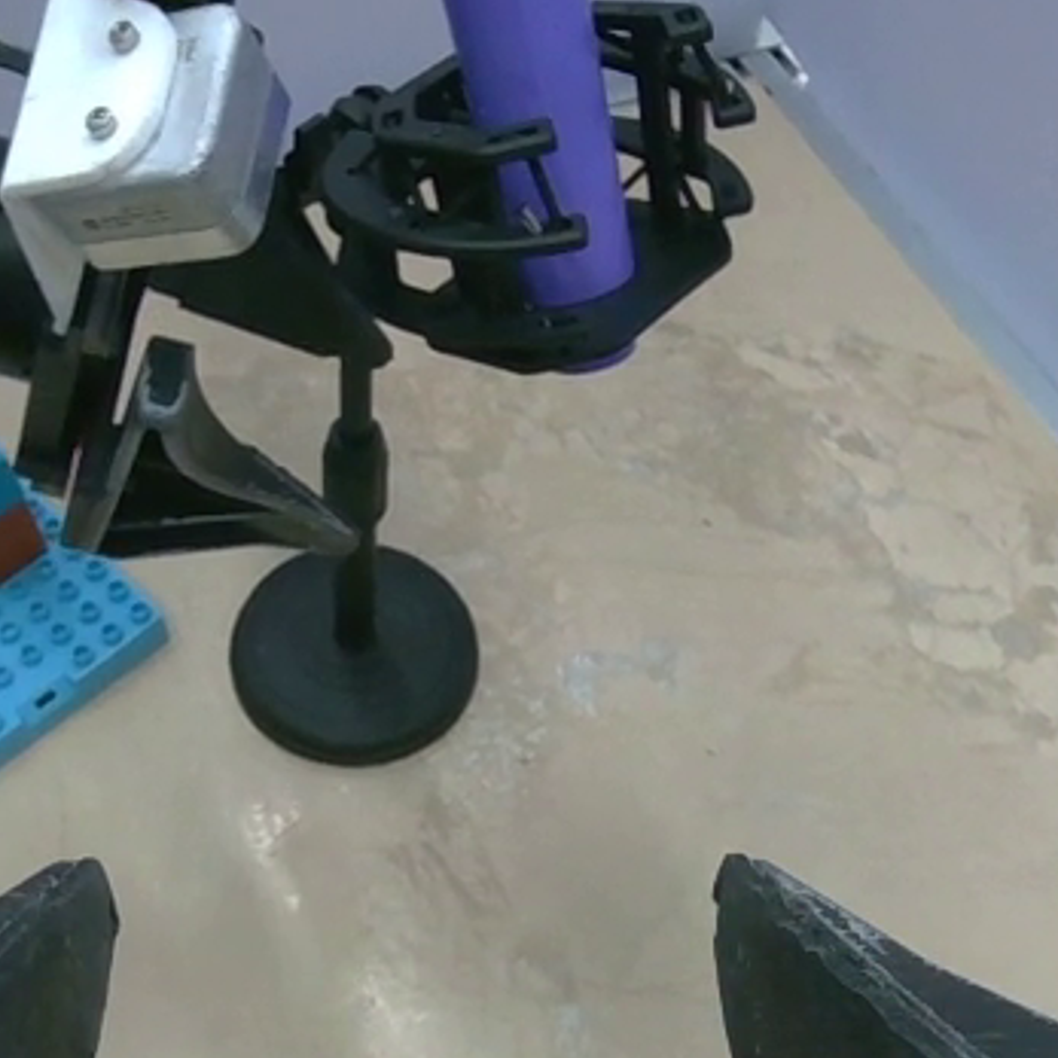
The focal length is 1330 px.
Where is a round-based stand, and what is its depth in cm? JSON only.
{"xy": [355, 702], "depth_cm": 57.1}
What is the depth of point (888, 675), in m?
0.598
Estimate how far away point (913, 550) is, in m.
0.632
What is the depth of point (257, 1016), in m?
0.521
